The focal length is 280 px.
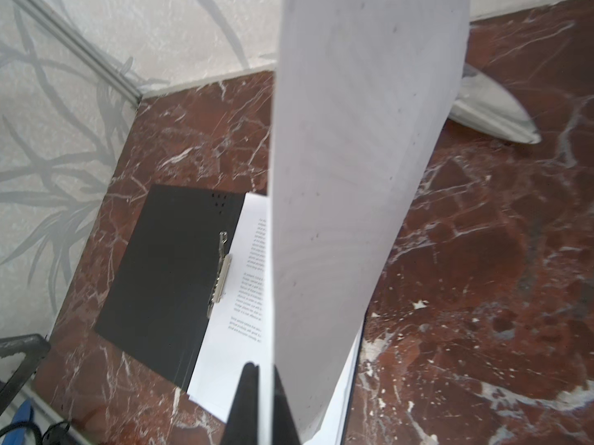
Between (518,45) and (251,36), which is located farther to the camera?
(251,36)

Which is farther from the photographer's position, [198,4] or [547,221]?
[198,4]

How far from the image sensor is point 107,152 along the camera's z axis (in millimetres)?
711

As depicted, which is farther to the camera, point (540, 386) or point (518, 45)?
point (518, 45)

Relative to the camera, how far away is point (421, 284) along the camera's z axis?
0.353 meters

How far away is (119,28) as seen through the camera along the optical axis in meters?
0.569

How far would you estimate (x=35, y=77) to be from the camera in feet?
1.794

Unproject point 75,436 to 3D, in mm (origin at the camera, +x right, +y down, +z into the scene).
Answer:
(-391, 355, 440)

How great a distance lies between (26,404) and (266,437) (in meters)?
0.764

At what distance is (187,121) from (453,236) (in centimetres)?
56.2

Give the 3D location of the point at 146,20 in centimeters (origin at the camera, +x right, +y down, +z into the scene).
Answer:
(-32.5, -40.8, 54.5)

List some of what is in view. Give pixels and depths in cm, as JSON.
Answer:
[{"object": "metal clip", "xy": [222, 274], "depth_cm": 43.0}, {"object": "folder", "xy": [161, 275], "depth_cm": 48.8}]

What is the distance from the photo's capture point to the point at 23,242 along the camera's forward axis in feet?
1.815

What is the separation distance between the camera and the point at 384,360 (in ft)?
1.110

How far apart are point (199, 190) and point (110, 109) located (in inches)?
17.81

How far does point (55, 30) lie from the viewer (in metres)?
0.566

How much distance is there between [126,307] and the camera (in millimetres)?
491

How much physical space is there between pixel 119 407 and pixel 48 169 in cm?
53.4
